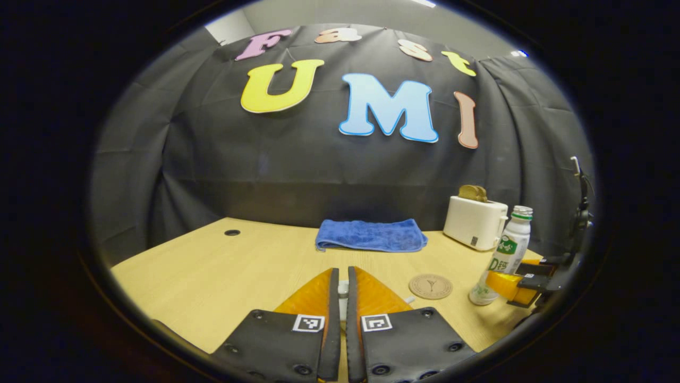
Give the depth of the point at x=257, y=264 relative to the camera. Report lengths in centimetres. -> The camera is 33.5 cm from the point at x=257, y=264.
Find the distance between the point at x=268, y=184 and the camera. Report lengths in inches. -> The point at x=268, y=184 sits about 23.8 in away.
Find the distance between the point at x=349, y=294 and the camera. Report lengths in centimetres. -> It's about 8.3 cm away.
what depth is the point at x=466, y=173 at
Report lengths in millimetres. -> Close to 591 mm.
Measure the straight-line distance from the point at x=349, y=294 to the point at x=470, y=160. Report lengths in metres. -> 0.812 m or so.
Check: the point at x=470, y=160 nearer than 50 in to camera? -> yes
